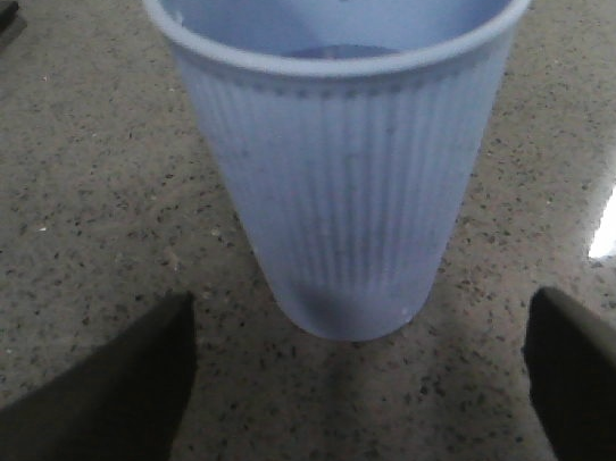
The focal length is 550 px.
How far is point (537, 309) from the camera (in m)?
0.109
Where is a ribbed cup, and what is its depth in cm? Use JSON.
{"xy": [342, 135], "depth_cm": 10.2}
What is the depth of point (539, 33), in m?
0.326
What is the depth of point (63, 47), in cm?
31.7
